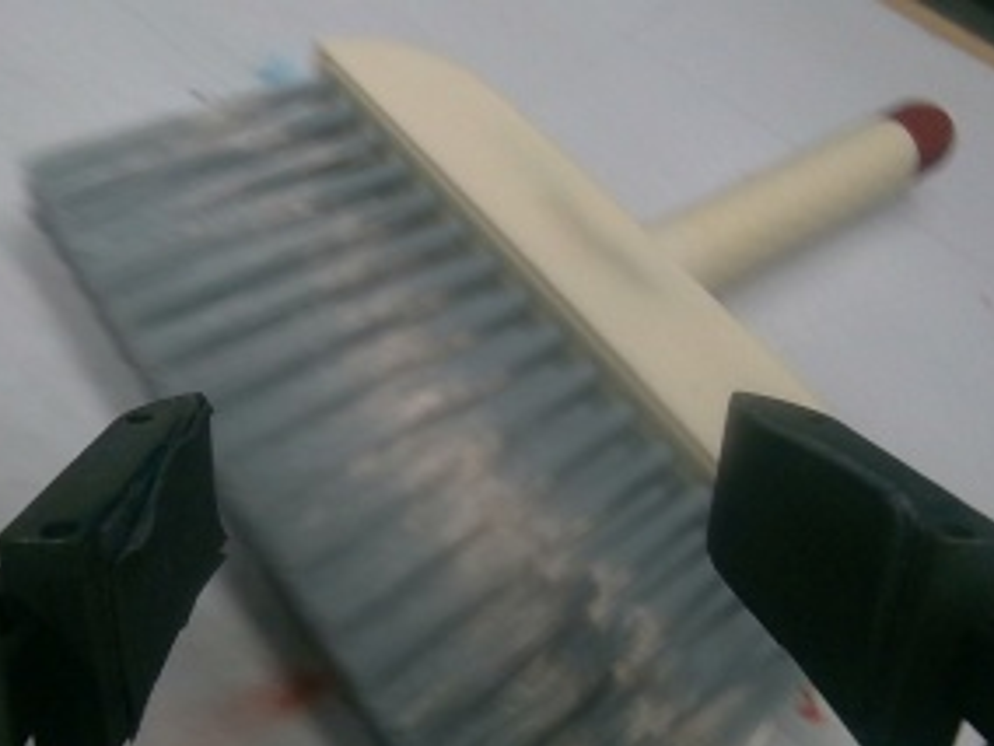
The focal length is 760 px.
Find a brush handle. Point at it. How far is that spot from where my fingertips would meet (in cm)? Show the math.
Where the fingertips would meet: pixel (465, 464), depth: about 11.2 cm
Brush handle: pixel (775, 211), depth: about 18.8 cm
Ahead = object depth - fingertip depth = 18.8 - 11.2 = 7.6 cm
Right of the fingertips: about 8.3 cm
Down from the fingertips: about -5.8 cm
Straight-line distance = sqrt(ahead^2 + right^2 + down^2) = sqrt(7.6^2 + 8.3^2 + (-5.8)^2) = 12.7 cm
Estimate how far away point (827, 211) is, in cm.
19.9
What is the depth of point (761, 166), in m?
0.226
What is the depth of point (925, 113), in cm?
21.8
